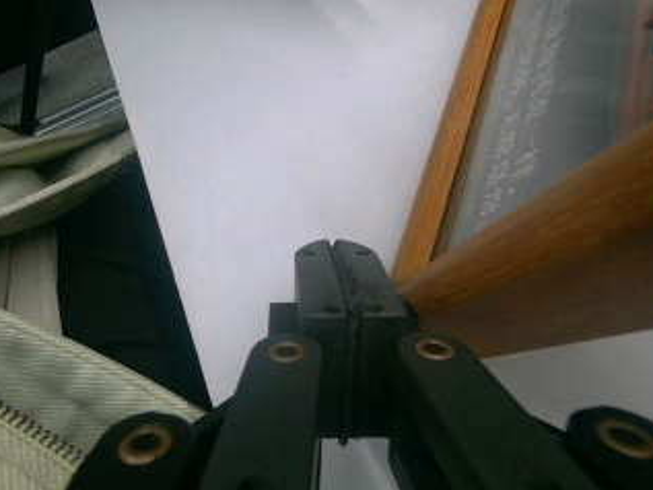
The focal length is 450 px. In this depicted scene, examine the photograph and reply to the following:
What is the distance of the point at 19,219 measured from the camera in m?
0.18

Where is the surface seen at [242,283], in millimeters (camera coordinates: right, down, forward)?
(-25, 11, 131)

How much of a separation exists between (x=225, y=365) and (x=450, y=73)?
4.84 inches

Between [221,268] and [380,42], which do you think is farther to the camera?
[380,42]

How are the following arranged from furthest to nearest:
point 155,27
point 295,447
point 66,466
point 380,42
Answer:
point 155,27
point 380,42
point 66,466
point 295,447

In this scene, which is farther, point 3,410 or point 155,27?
point 155,27

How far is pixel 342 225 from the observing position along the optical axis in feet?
0.45

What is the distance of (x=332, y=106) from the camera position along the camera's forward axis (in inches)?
6.28

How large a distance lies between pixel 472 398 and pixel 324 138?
0.362 ft

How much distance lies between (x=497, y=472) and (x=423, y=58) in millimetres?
149

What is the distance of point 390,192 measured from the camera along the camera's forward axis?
5.49 inches

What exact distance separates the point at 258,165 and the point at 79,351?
90mm

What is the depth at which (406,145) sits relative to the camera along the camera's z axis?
147mm

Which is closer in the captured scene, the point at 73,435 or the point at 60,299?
the point at 73,435

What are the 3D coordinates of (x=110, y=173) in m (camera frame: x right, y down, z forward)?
(-0.105, -0.035, 0.211)

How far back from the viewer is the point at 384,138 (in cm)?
14.9

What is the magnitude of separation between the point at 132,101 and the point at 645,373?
18.7cm

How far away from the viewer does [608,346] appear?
0.367ft

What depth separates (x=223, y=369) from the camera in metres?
0.12

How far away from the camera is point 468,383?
63 mm

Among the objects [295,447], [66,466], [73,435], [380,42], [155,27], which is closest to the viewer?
[295,447]

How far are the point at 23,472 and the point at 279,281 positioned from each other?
86mm

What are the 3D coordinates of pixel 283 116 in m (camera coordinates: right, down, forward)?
(-0.016, -0.046, 0.160)
